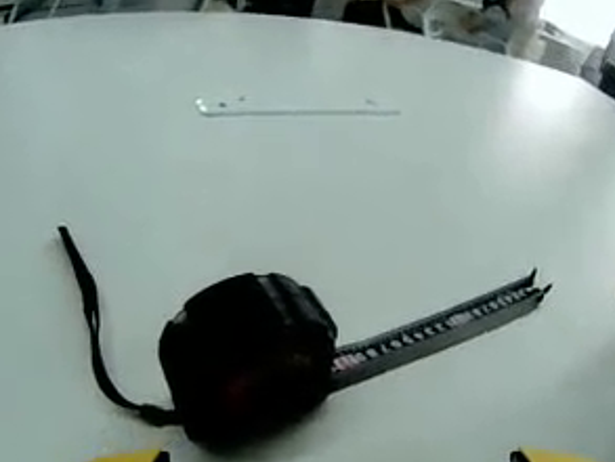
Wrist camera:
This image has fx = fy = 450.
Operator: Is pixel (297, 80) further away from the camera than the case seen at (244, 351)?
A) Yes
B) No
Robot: A)
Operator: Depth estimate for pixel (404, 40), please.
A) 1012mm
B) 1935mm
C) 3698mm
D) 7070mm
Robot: A)
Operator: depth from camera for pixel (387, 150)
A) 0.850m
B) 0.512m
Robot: B)
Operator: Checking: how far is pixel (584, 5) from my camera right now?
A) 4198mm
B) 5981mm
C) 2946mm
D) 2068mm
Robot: A)
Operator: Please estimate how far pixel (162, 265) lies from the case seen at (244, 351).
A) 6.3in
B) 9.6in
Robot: A)
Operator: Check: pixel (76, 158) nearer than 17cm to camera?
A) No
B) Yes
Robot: A)
